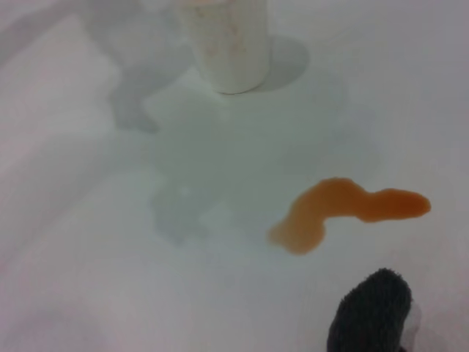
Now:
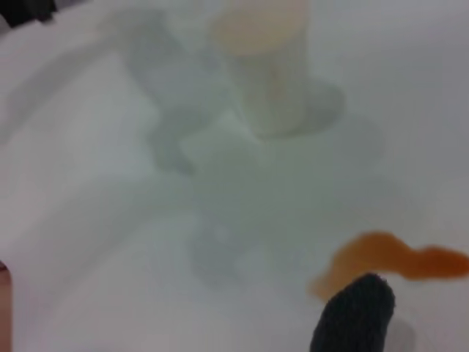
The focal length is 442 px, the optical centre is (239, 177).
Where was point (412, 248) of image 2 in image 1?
[369, 192]
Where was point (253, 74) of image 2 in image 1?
[208, 24]
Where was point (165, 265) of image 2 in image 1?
[126, 222]
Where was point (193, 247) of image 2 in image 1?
[154, 204]
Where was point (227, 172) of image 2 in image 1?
[188, 129]
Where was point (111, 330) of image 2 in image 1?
[71, 288]
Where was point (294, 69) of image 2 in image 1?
[250, 18]
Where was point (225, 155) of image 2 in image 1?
[186, 113]
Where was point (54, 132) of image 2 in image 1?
[10, 98]
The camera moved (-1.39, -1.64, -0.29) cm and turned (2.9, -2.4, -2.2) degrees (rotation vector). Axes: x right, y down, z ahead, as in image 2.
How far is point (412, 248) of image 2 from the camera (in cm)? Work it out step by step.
Match in image 1: (369, 192)
Lens distortion: small
Without the rotation = (369, 192) rotated by (-2.9, 2.4, 2.2) degrees = (389, 220)
Shift in y = 220 - 248 = -28 px
Pixels from centre = 220 - 177 = 43 px
Depth = (focal length * move down - pixels from centre * move ahead) / shift = (442 * (-1.64) - 43 * (-0.29)) / (-28) = (-724.88 - (-12.47)) / (-28) = -712.41 / (-28) = 25.4 cm
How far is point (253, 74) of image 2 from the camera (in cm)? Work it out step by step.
Match in image 1: (208, 24)
Lens distortion: small
Without the rotation = (208, 24) rotated by (-2.9, 2.4, 2.2) degrees = (232, 48)
Shift in y = 48 - 74 = -26 px
Pixels from centre = 48 - 177 = -129 px
Depth = (focal length * move down - pixels from centre * move ahead) / shift = (442 * (-1.64) - (-129) * (-0.29)) / (-26) = (-724.88 - 37.41) / (-26) = -762.29 / (-26) = 29.3 cm
